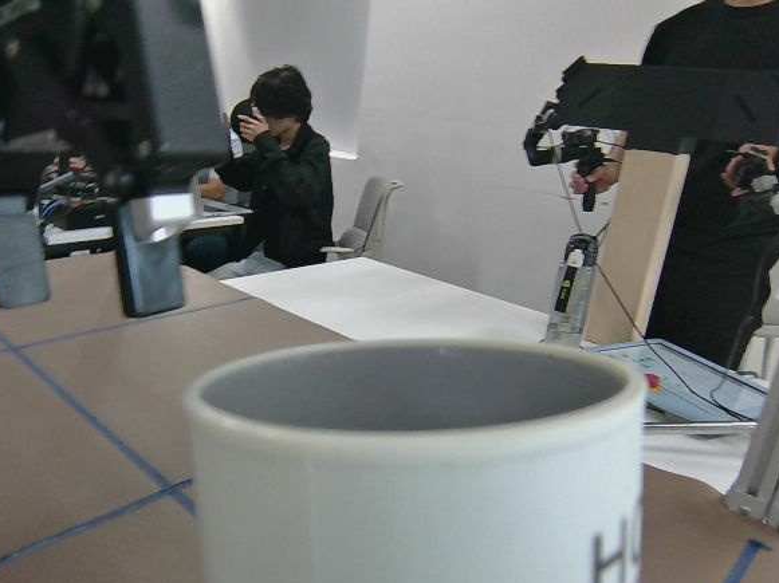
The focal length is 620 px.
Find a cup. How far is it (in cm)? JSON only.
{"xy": [417, 489], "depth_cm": 9.6}
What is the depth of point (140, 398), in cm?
72.8
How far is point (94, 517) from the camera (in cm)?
52.6
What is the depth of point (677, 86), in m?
1.11
